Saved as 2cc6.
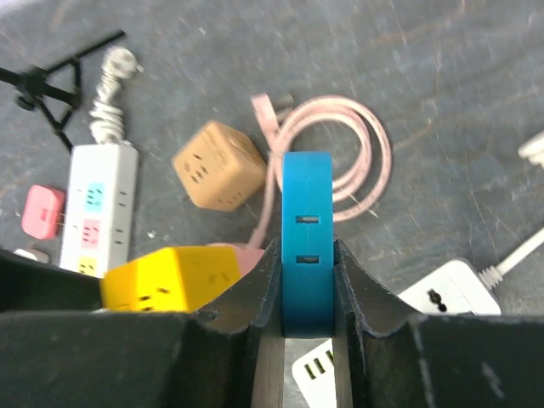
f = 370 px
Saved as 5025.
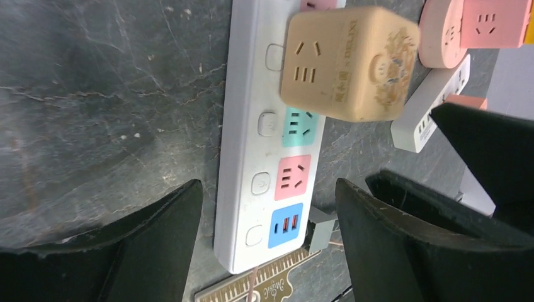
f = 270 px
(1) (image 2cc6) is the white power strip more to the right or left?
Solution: left
